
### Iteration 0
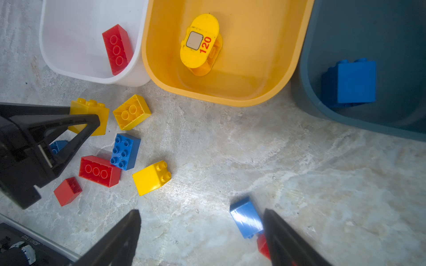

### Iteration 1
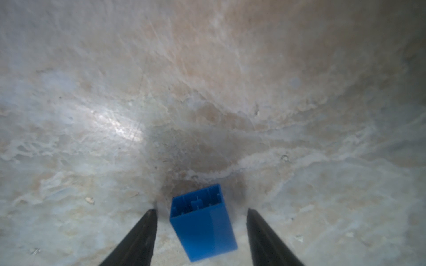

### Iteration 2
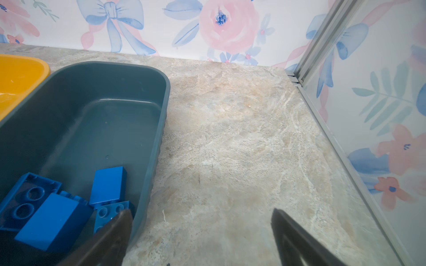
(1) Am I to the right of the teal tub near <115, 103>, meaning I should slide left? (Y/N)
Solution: Y
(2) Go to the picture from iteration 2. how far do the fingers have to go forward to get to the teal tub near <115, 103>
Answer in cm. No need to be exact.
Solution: 20
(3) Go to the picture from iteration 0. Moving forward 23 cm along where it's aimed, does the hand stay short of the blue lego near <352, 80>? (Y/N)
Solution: N
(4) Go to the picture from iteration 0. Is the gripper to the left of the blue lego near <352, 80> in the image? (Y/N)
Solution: Y
